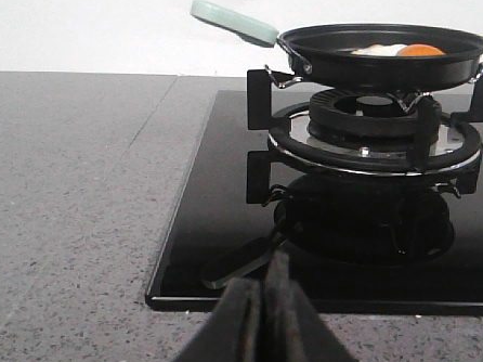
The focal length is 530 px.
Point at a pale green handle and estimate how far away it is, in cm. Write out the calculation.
Location: (252, 30)
Opposite edges: (192, 5), (276, 40)
Span in pixels = sqrt((276 - 192)^2 + (40 - 5)^2) = 91 px
Real span: about 6.3 cm
Depth = focal length * real span / span in pixels = 530 * 6.3 / 91 = 36.7 cm
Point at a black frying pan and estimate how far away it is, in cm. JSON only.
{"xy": [323, 57], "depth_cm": 37.4}
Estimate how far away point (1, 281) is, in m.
0.267
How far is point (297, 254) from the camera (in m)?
0.289
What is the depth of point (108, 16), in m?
0.677
